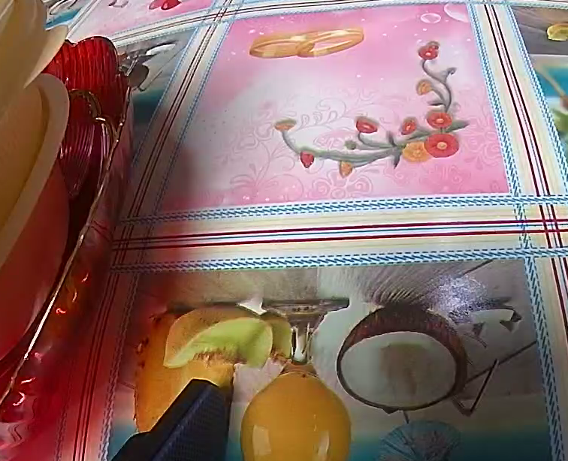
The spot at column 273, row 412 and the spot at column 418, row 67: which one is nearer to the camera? spot at column 273, row 412
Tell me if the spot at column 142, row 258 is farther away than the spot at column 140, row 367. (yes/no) Yes
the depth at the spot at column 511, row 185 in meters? 0.14
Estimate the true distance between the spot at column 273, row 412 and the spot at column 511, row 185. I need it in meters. 0.10
